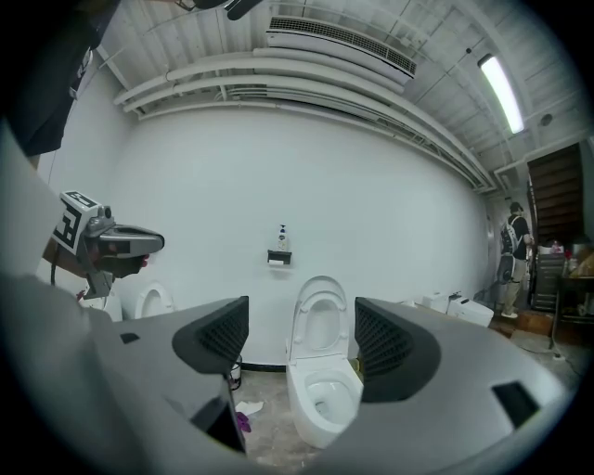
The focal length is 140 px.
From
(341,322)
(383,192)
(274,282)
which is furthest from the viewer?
(383,192)

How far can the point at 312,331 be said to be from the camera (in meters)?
0.83

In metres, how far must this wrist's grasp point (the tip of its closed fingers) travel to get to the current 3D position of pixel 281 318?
1.14

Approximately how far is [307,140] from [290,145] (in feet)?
0.63

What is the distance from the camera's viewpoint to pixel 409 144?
144.1cm

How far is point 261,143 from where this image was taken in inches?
45.77

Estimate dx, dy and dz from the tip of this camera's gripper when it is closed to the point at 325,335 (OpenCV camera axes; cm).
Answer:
(18.6, 65.3, 72.8)

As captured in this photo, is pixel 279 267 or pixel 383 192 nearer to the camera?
pixel 279 267

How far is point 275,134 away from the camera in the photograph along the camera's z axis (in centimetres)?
119.5

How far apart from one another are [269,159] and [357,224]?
99.5 centimetres

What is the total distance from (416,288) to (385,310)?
5.954 feet

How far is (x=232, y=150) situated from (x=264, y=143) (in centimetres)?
31.0

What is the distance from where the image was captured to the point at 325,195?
120.3 cm

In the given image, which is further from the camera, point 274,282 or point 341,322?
point 274,282

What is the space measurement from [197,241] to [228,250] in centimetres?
28.4

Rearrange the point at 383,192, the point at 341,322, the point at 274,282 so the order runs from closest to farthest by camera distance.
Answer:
the point at 341,322 → the point at 274,282 → the point at 383,192

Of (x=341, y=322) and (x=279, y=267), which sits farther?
(x=279, y=267)

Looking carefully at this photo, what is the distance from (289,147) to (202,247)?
116.8 centimetres

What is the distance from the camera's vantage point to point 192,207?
1010mm

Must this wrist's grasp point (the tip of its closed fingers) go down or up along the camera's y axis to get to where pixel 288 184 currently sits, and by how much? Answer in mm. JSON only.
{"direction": "up", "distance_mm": 474}

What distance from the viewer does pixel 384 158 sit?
54.17 inches

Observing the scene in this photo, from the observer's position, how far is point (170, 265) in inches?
36.50

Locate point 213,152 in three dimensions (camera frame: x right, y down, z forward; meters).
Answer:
(-0.807, -0.755, 1.085)

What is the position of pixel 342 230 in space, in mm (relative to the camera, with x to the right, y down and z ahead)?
(372, -24, 1192)

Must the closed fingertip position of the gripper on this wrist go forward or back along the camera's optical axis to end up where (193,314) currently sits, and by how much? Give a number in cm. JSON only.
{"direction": "back", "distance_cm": 5.4}

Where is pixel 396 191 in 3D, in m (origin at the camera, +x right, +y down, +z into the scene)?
(1.080, -0.463, 1.341)

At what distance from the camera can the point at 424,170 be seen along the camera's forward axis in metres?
1.49
